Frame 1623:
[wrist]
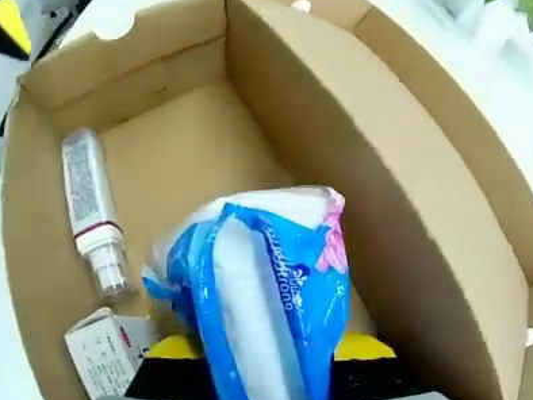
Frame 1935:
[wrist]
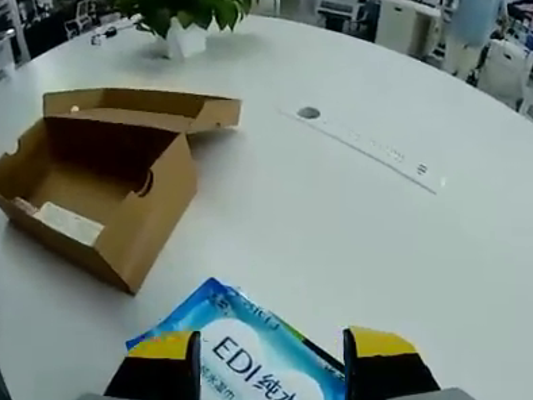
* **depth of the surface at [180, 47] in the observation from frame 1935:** 0.657 meters
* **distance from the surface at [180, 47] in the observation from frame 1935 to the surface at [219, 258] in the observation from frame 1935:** 0.620 meters
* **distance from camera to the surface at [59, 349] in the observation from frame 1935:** 0.205 meters
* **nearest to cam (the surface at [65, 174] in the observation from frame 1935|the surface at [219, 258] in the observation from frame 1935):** The surface at [219, 258] in the observation from frame 1935
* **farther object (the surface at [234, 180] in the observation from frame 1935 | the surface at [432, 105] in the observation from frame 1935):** The surface at [432, 105] in the observation from frame 1935
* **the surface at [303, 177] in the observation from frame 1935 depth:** 0.368 meters
